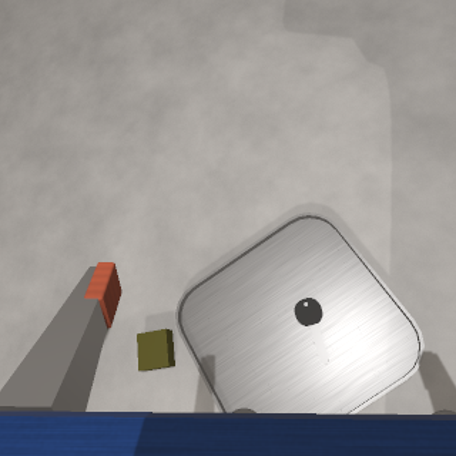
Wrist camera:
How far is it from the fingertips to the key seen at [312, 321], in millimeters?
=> 238
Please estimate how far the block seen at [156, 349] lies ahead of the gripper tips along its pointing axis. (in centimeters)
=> 13.4
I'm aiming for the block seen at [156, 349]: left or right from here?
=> left
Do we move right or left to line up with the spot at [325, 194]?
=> right
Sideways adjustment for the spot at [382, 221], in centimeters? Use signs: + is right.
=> 11.2
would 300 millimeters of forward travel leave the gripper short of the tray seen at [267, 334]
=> No.
